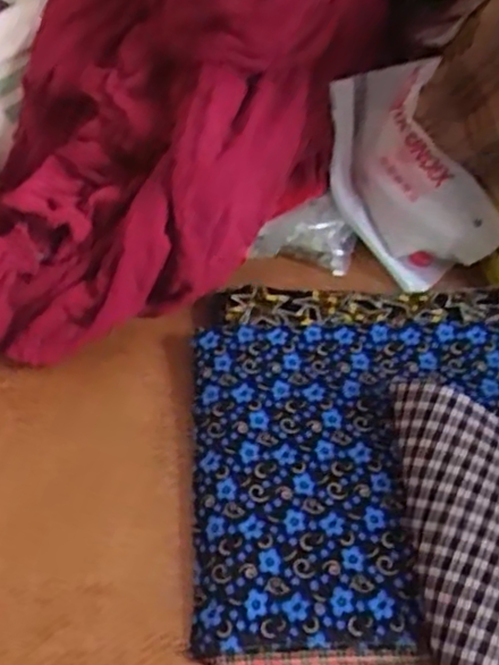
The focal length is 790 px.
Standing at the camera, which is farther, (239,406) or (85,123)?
(85,123)

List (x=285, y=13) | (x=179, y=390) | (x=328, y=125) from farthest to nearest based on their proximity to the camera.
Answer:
(x=328, y=125) > (x=179, y=390) > (x=285, y=13)

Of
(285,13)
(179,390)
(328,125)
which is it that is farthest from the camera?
(328,125)

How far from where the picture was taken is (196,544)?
1.987ft

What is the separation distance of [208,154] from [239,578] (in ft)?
1.141

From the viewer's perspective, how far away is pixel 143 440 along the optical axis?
674 mm

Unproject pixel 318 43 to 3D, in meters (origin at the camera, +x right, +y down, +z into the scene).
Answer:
(0.056, -0.236, 0.659)

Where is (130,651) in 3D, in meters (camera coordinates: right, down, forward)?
(-0.085, 0.228, 0.553)

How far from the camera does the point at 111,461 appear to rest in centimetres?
66.5

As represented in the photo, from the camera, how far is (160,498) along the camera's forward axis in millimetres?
639

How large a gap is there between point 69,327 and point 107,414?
8.6 centimetres

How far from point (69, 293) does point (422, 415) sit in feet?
1.048

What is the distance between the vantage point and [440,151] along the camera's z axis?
777 mm

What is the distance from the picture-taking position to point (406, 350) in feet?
2.336

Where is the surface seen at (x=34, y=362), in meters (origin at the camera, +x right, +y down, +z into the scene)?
(-0.197, 0.028, 0.721)

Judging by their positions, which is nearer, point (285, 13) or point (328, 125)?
point (285, 13)

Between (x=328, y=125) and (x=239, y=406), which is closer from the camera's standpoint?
(x=239, y=406)

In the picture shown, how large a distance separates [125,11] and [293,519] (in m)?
0.501

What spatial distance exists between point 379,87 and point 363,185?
0.097 meters

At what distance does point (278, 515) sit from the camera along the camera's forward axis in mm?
602

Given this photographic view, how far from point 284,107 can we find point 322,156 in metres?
0.173

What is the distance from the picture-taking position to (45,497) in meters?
0.644

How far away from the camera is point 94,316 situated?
0.709 metres
